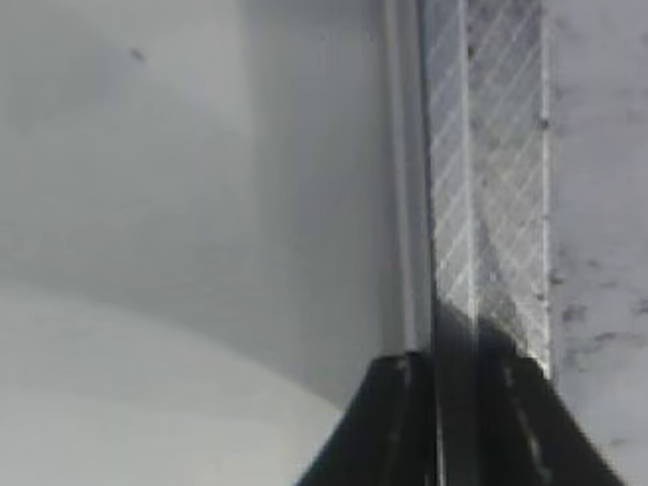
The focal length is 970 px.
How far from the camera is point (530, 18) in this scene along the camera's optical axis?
100mm

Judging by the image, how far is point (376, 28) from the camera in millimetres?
105

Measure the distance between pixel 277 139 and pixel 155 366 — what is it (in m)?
0.030

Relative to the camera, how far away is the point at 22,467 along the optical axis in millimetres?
117

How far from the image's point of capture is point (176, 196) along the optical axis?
108 millimetres

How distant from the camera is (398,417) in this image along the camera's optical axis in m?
0.100

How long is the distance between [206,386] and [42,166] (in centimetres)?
3.2

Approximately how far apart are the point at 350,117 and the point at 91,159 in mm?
28

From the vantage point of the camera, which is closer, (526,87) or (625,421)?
(526,87)

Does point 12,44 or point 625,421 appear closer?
point 12,44

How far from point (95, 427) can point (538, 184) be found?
57mm

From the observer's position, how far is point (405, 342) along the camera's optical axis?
11.9 centimetres

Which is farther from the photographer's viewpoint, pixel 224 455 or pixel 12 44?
pixel 224 455

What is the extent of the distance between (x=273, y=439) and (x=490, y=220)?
3.9cm

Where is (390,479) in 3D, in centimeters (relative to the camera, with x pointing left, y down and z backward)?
(-0.6, 2.1, -9.0)

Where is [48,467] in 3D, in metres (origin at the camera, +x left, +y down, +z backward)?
(0.031, 0.025, -0.117)

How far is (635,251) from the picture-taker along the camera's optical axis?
114mm

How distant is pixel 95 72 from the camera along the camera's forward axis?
0.102m

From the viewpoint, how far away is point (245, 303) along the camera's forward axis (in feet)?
0.376

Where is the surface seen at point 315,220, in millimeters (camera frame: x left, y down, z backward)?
(1, -3, -112)

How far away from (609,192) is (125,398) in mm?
60
